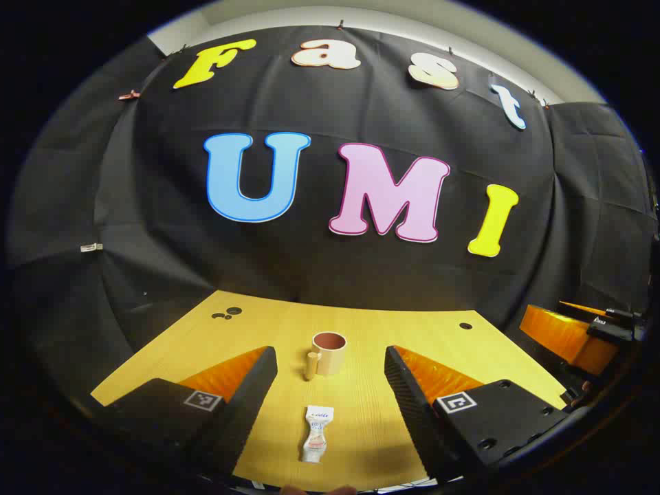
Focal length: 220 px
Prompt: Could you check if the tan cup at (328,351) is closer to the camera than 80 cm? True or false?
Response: True.

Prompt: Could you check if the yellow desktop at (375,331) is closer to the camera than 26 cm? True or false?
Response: False.

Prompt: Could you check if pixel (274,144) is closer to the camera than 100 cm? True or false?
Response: True.

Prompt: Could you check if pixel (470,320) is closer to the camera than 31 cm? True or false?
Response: False.

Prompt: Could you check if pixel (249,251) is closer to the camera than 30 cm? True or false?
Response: False.

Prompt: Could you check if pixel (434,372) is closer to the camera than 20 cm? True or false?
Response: True.

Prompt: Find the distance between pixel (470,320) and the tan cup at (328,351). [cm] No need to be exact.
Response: 65 cm.

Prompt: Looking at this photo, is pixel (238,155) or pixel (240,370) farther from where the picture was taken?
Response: Pixel (238,155).

